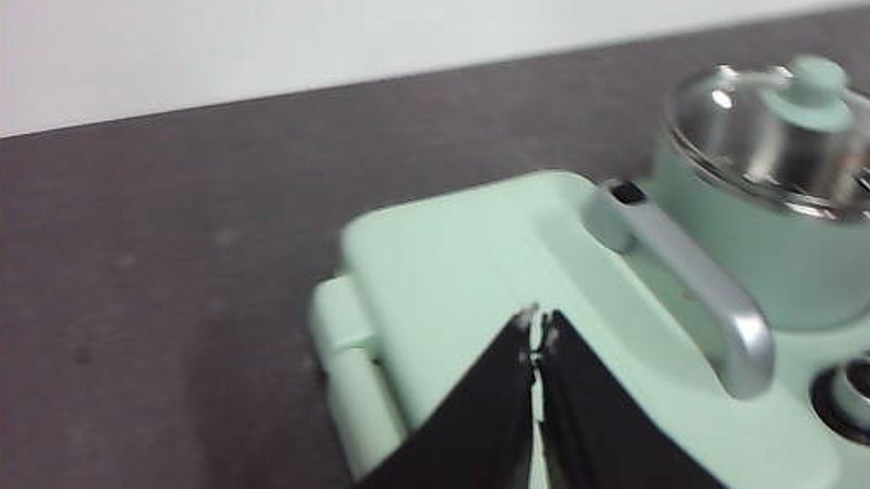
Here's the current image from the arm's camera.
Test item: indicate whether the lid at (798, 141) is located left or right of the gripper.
My answer: right.

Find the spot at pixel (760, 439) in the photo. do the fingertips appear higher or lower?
In the photo, the fingertips appear higher than the spot at pixel (760, 439).

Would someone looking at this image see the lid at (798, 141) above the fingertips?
Yes.

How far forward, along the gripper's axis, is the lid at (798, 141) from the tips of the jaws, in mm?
317 mm in the pointing direction.

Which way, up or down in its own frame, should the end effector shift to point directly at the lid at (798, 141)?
The gripper should go down.

